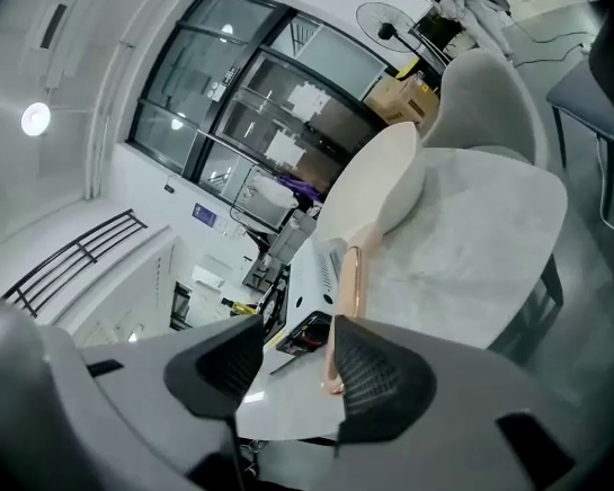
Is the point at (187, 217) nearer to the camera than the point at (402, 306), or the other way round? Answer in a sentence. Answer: Of the point at (402, 306) and the point at (187, 217), nearest the camera position is the point at (402, 306).
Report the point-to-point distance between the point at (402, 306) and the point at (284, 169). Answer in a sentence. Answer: The actual distance between the point at (402, 306) and the point at (284, 169) is close to 2.79 meters.
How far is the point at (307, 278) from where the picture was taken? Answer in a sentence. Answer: In this image, the depth of the point at (307, 278) is roughly 0.35 meters.
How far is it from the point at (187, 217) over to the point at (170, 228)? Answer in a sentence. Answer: The distance separating the point at (187, 217) and the point at (170, 228) is roughly 0.58 meters.
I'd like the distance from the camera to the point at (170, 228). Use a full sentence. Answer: The camera's distance to the point at (170, 228) comes out to 2.84 meters.
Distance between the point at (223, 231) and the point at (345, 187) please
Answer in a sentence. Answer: Measured in 3D, the distance from the point at (223, 231) to the point at (345, 187) is 2.87 meters.
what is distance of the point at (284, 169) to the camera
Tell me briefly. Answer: The point at (284, 169) sits 2.62 meters from the camera.
